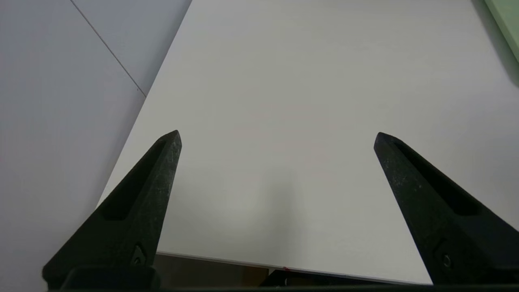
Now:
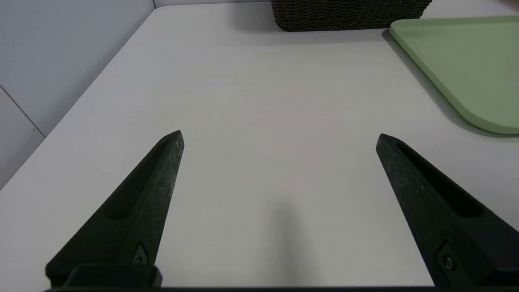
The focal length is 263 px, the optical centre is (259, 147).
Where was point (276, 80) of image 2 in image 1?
[337, 41]
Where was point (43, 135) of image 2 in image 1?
[143, 94]
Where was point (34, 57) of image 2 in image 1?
[132, 29]
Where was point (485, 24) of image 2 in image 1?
out of view
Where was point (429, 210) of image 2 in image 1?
on the gripper
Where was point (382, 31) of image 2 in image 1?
out of view
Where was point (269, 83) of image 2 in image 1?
[330, 44]
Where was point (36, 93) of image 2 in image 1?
[136, 60]
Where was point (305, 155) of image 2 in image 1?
[359, 118]
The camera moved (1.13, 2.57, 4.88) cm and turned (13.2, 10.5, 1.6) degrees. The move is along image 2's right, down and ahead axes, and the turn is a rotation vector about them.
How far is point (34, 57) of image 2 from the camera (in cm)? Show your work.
Same point in image 1: (132, 29)
Lens distortion: small
With the camera's turn undone = (132, 29) rotated by (-13.2, -10.5, -1.6) degrees = (76, 92)
Parallax in x = 76 − 34 = 42 px
Pixels from centre = 76 − 259 = -183 px
Depth = (focal length × move right − pixels from centre × move ahead) / parallax = (263 × 1.13 − (-183) × 4.88) / 42 = (297.19 − (-893.04)) / 42 = 1190.23 / 42 = 28.3 cm
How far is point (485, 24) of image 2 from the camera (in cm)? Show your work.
Same point in image 1: out of view, so can't triangulate
Estimated depth ≈ 41.2 cm
